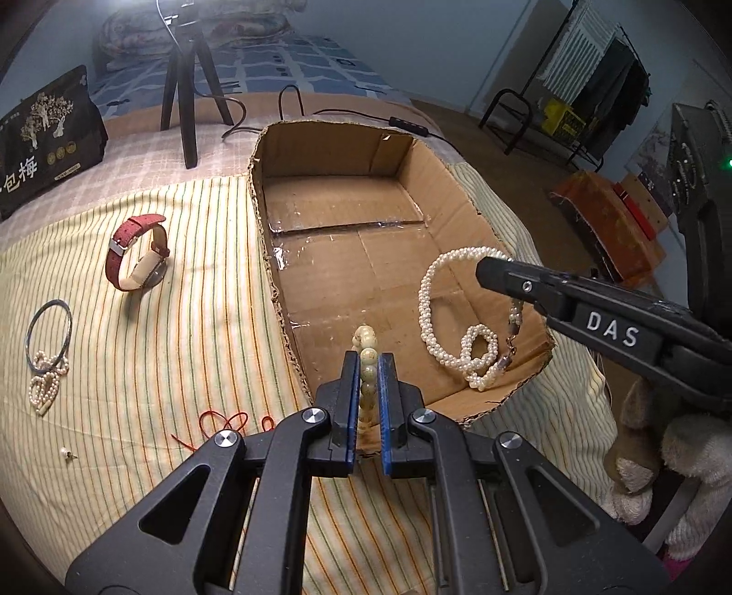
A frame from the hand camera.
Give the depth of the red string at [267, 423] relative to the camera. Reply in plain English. Looking through the camera, the red string at [267, 423] is about 15.3 cm away.
